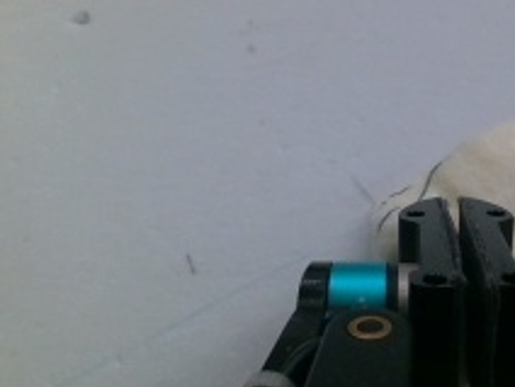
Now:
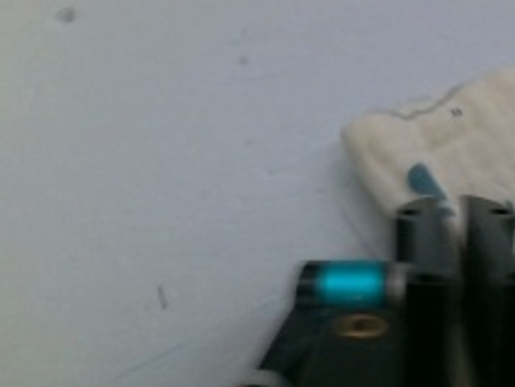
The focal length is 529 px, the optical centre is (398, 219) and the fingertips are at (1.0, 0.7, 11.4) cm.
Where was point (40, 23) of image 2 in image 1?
[57, 26]
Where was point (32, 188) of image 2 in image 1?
[63, 175]
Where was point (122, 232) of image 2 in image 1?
[149, 209]
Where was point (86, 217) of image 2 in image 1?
[114, 198]
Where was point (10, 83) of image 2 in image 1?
[35, 83]
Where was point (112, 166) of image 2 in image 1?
[136, 151]
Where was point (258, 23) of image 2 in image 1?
[262, 14]
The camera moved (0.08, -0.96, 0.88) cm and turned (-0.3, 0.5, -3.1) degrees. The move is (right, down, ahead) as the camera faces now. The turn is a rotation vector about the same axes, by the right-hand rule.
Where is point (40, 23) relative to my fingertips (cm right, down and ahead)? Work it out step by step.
Same point in image 1: (57, 26)
Lens distortion: small
Without the rotation = (57, 26) rotated by (0.3, -0.5, 3.1) degrees = (61, 3)
Disparity in x = 61 - 40 = 21 px
Pixels from centre = 61 - 398 = -337 px
Depth = (focal length * move right - pixels from centre * move ahead) / disparity = (529 * 0.08 - (-337) * 0.88) / 21 = (42.32 - (-296.56)) / 21 = 338.88 / 21 = 16.1 cm
Right of the camera = (x - centre x) * depth / focal length = (40 - 398) * 16.1 / 529 = -10.9 cm
Down from the camera = (y - centre y) * depth / focal length = (23 - 219) * 16.1 / 529 = -6.0 cm
From the fingertips = (right, down, depth) - fingertips = (-10.9, -6.0, 16.1) - (1.0, 0.7, 11.4) = (-11.9, -6.7, 4.7) cm
Would the fingertips close on that exact spot? no
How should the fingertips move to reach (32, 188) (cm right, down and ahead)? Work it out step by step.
Same point in image 1: (63, 175)
Lens distortion: small
Without the rotation = (63, 175) rotated by (0.3, -0.5, 3.1) degrees = (59, 154)
Disparity in y = 154 - 188 = -34 px
Pixels from centre = 154 - 219 = -65 px
Depth = (focal length * move down - pixels from centre * move ahead) / disparity = (529 * (-0.96) - (-65) * 0.88) / (-34) = (-507.84 - (-57.2)) / (-34) = -450.64 / (-34) = 13.3 cm
Right of the camera = (x - centre x) * depth / focal length = (32 - 398) * 13.3 / 529 = -9.2 cm
Down from the camera = (y - centre y) * depth / focal length = (188 - 219) * 13.3 / 529 = -0.8 cm
From the fingertips = (right, down, depth) - fingertips = (-9.2, -0.8, 13.3) - (1.0, 0.7, 11.4) = (-10.2, -1.5, 1.9) cm
Would the fingertips close on that exact spot? no
